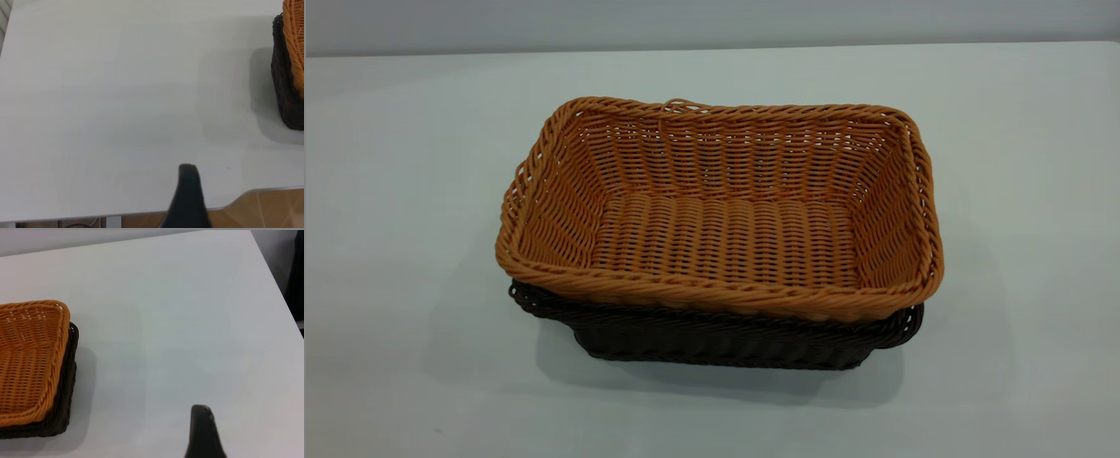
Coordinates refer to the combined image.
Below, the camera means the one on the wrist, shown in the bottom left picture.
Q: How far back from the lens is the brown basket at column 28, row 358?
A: 0.521 metres
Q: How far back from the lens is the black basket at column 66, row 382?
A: 0.439 metres
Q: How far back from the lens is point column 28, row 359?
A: 0.520 metres
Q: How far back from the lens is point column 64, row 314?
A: 0.445 metres
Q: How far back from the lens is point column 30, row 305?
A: 0.466 metres
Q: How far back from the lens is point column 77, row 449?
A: 0.472 metres
